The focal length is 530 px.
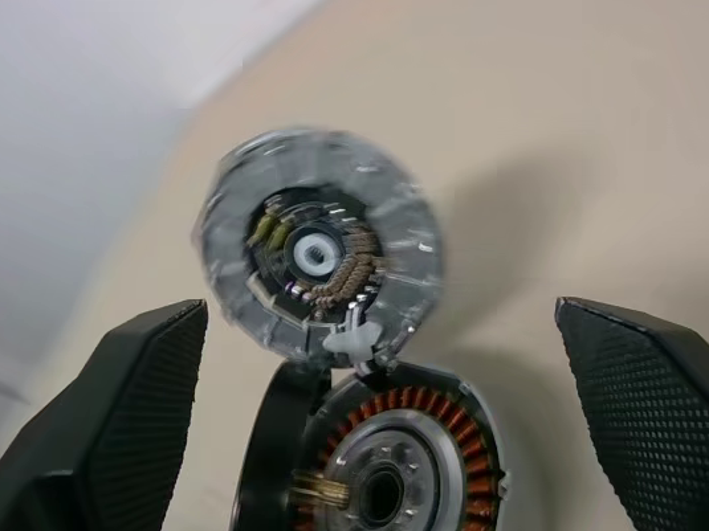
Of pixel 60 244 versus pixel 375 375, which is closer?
pixel 375 375

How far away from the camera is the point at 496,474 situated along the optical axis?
14.5 cm

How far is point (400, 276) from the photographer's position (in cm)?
17.2

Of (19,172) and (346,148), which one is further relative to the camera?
(19,172)

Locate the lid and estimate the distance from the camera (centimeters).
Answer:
[317,258], 18.1 centimeters

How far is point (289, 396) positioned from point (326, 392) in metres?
0.017

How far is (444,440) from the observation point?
0.523 feet

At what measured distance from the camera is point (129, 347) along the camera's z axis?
0.236 ft

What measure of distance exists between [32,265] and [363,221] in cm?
88.4

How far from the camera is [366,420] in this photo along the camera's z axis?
180mm

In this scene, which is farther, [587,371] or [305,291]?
[305,291]

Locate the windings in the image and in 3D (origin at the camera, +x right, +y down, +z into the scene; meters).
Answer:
(402, 476), at (0.015, 0.065, 0.164)

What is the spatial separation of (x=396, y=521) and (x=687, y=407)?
0.110 m

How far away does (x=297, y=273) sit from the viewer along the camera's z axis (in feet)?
0.605

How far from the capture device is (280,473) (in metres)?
0.161

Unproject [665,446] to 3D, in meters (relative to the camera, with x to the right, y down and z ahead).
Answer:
(0.042, 0.025, 0.074)

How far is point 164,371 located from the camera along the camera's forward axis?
0.077 m

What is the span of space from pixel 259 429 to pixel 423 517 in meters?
0.057

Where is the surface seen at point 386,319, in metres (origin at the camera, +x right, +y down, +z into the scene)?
(0.011, 0.018, 0.179)
